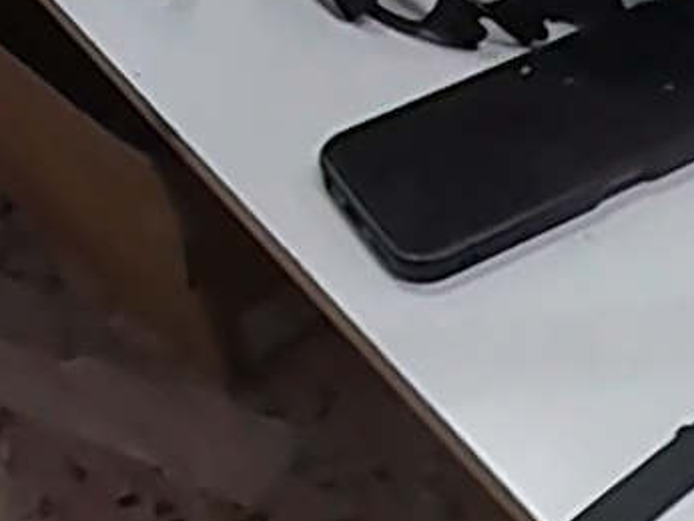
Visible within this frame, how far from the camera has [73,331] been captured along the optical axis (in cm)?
148.6

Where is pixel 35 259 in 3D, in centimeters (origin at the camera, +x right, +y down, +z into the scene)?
(-34.0, -0.3, 154.3)

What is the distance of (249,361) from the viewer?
1465 mm

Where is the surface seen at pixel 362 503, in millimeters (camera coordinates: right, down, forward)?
(16, 229, 1303)

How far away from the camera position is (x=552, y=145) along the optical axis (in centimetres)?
52.8

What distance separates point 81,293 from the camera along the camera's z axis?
149.3cm

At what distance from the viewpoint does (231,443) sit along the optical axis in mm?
1360

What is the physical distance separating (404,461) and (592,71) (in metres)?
0.839

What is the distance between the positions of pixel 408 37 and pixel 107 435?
36.12 inches

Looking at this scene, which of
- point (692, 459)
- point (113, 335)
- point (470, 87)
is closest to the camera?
point (692, 459)

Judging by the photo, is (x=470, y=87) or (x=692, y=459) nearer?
(x=692, y=459)

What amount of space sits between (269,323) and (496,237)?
3.173 feet

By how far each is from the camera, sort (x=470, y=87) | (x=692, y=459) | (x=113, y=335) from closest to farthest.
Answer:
(x=692, y=459) < (x=470, y=87) < (x=113, y=335)

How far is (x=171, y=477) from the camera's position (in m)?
1.345

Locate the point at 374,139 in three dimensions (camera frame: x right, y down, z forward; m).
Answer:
(0.011, -0.047, 0.520)

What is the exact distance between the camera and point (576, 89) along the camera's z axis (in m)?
0.530

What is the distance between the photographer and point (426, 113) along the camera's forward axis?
52.3cm

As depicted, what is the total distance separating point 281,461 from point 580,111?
865 mm

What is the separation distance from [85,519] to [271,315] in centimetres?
26.3

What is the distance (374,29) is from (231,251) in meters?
0.744

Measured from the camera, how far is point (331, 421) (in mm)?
1369

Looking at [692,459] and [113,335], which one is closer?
[692,459]
